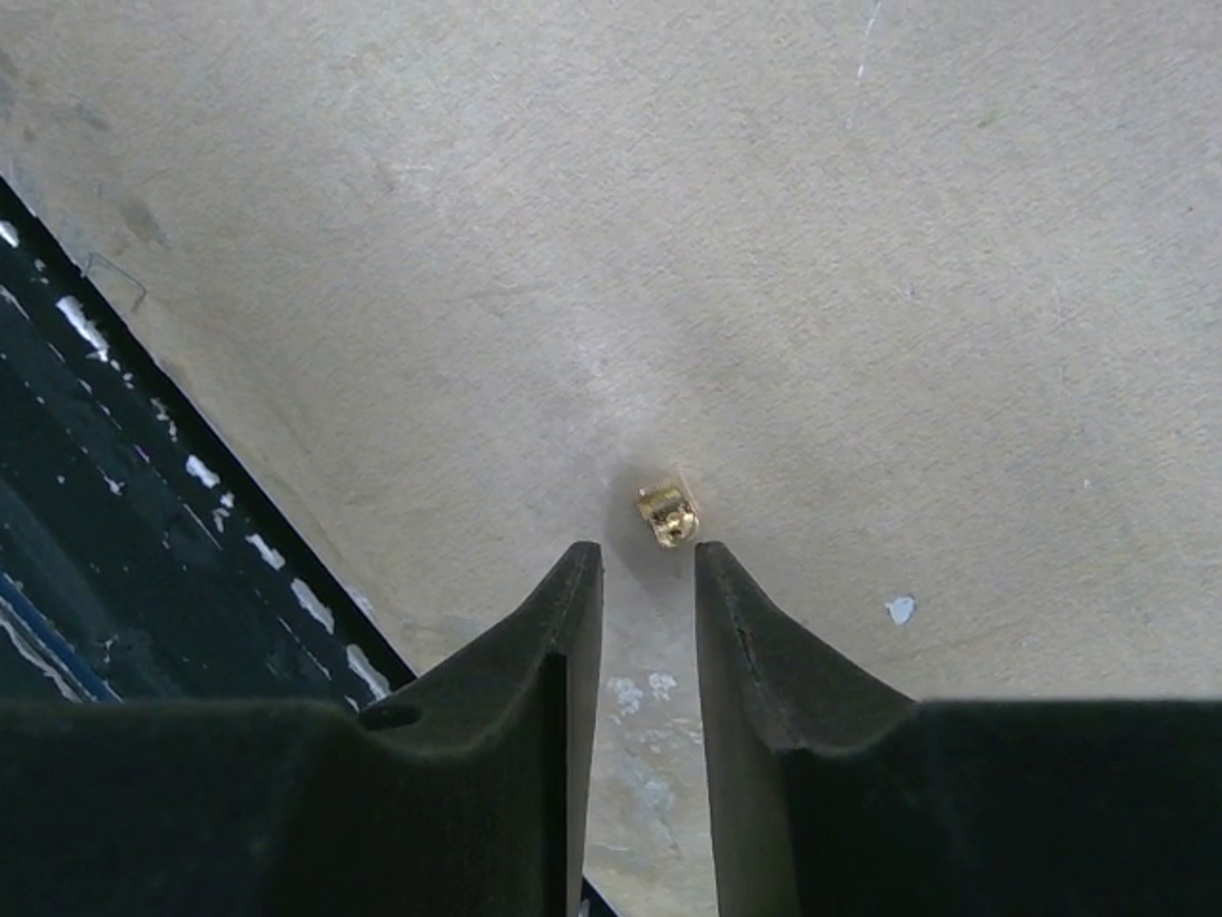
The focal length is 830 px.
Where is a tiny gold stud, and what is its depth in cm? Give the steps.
Pixel: (665, 505)
Endpoints: (655, 485), (684, 543)
Size in the image = √((684 - 655)² + (543 - 485)²) = 65 px
Real size ≈ 1.2 cm
Distance from the camera = focal length · real size / size in the image = 830 · 1.2 / 65 = 15.3 cm
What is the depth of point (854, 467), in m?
0.152
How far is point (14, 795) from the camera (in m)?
0.032
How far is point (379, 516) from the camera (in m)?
0.170
